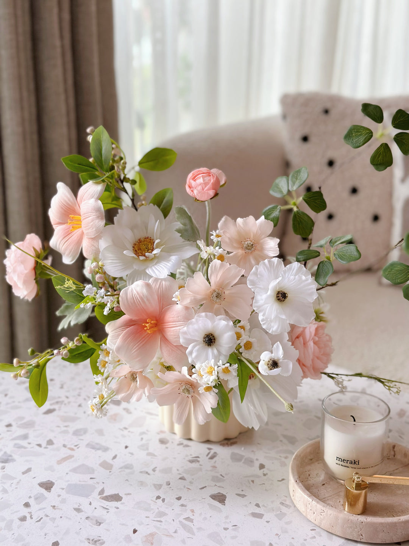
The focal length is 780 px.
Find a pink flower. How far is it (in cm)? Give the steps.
Pixel: (149, 323)
Opposite edges: (139, 369), (160, 279)
Size in the image = √((160 - 139)² + (369 - 279)²) = 92 px
Actual size ≈ 9.8 cm
Distance = focal length × actual size / size in the image = 780 × 9.8 / 92 = 83.1 cm
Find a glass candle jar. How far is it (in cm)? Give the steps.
Pixel: (353, 433)
Opposite edges: (349, 477), (356, 392)
Size in the image = √((356 - 349)² + (477 - 392)²) = 85 px
Actual size ≈ 9.5 cm
Distance = focal length × actual size / size in the image = 780 × 9.5 / 85 = 87.2 cm
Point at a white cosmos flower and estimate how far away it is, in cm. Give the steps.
Pixel: (143, 245)
Opposite edges: (99, 243), (196, 248)
Size in the image = √((196 - 99)² + (248 - 243)²) = 97 px
Actual size ≈ 10.7 cm
Distance = focal length × actual size / size in the image = 780 × 10.7 / 97 = 86.0 cm
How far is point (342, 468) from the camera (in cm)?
87.4
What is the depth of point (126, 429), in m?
1.020
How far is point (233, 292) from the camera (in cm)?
82.2
